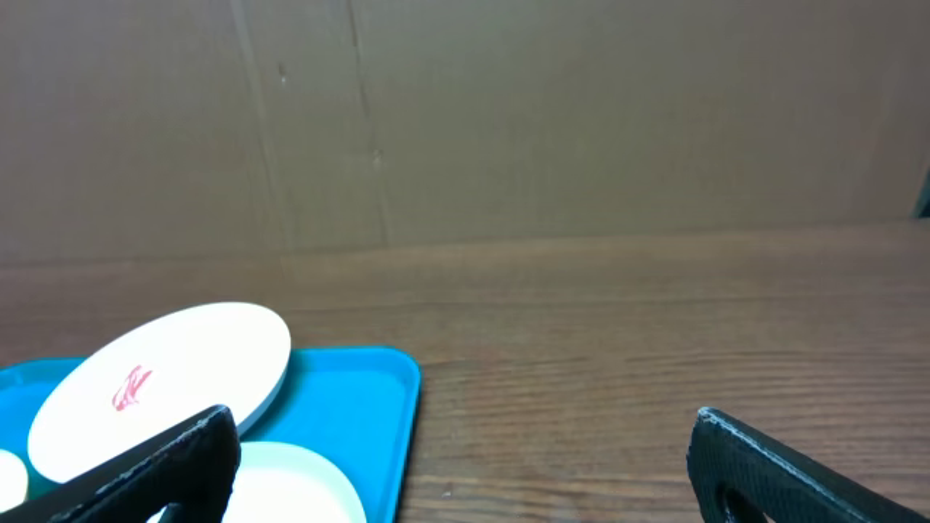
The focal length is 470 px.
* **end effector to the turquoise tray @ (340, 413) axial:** 0.206 meters
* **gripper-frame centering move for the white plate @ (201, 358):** 0.237 meters to the left; 0.186 meters down
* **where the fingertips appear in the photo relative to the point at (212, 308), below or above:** below
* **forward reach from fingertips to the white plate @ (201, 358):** 0.276 meters
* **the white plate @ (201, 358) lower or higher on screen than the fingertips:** higher
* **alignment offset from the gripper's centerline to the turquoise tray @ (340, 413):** 0.093 meters to the left; 0.185 meters down
